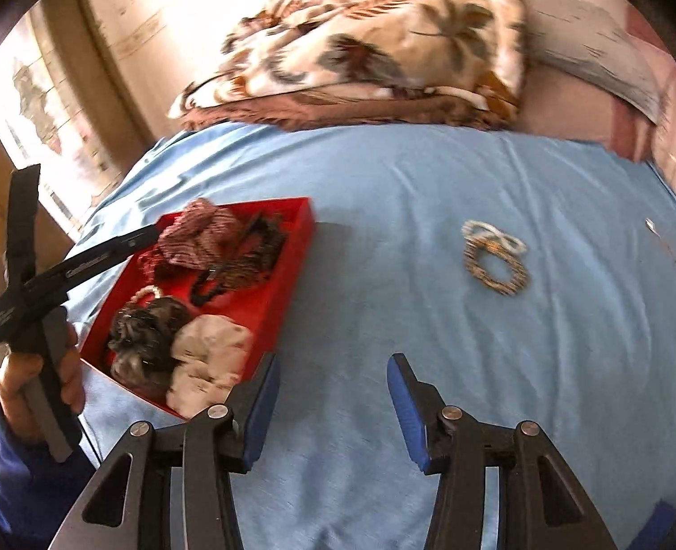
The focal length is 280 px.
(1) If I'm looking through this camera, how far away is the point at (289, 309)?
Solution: 23.7cm.
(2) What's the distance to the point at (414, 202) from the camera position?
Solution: 29.3cm.
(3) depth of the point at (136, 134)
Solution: 85.3cm.
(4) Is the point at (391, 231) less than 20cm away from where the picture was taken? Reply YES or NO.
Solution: NO.
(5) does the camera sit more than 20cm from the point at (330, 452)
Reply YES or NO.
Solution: NO.
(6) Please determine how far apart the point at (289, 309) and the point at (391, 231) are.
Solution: 12.8cm.
